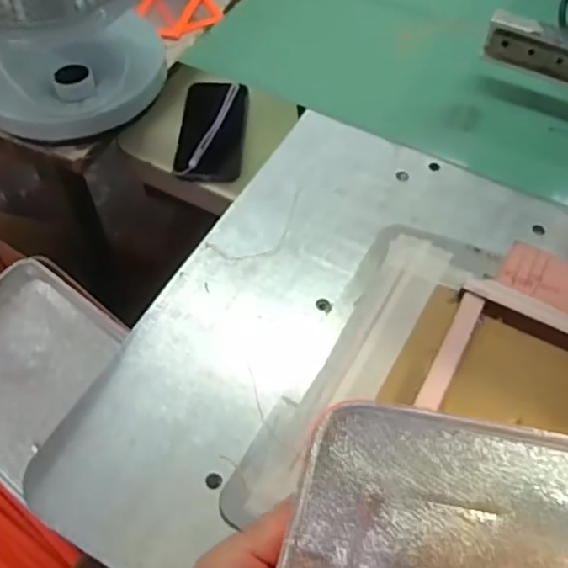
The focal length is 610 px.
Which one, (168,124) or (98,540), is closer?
(98,540)

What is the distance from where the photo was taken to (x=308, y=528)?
10.00 inches

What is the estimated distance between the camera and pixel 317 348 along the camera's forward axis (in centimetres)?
42.1

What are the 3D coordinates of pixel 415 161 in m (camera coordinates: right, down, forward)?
(0.110, -0.103, 0.521)

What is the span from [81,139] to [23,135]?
2.29 inches

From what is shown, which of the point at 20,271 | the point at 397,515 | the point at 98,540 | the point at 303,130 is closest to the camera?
the point at 397,515

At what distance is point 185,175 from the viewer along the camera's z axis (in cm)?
64.9

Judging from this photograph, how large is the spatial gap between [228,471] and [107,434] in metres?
0.08

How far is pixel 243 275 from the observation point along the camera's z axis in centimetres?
45.3

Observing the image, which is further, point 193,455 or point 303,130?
point 303,130

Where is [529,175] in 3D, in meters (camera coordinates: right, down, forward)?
(0.204, -0.089, 0.516)

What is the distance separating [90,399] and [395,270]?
0.23 m

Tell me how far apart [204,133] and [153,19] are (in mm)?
154

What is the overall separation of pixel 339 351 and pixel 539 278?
160mm

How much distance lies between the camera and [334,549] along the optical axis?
256 mm

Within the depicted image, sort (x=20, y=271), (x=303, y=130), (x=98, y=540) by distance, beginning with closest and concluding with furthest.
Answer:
(x=98, y=540), (x=303, y=130), (x=20, y=271)

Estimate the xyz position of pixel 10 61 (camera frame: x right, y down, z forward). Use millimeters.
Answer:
(-265, -213, 588)

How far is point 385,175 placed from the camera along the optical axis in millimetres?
512

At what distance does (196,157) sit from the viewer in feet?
2.13

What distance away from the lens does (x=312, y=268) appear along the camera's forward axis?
18.09 inches

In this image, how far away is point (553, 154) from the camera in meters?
0.53

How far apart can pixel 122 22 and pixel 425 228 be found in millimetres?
383
